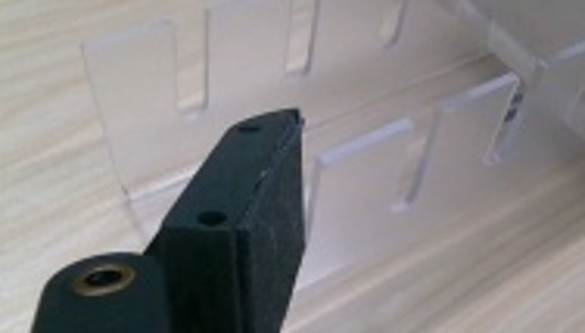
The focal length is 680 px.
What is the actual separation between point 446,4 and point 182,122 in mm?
108

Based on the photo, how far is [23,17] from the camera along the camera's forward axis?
30.3 cm

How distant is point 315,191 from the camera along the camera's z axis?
0.175 m

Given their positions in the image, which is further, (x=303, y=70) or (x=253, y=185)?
(x=303, y=70)

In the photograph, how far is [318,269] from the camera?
0.211 metres

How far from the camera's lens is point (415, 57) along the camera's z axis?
27.2cm

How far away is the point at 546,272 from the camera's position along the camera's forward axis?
225mm

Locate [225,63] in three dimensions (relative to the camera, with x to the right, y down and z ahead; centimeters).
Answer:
(-2.0, -3.2, 22.0)

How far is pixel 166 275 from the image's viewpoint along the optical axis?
0.082m

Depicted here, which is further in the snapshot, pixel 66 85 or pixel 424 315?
pixel 66 85

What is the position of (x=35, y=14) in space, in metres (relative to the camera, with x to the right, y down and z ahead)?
(-0.105, -0.064, 0.305)

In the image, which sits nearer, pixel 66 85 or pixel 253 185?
pixel 253 185

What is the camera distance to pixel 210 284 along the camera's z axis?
3.21 inches

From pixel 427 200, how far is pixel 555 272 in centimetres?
5.6

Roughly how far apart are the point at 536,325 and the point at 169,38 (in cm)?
14.6

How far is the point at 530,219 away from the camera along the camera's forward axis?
239 mm

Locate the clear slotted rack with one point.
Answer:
[269,104]

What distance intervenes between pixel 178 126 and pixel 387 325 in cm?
9.3
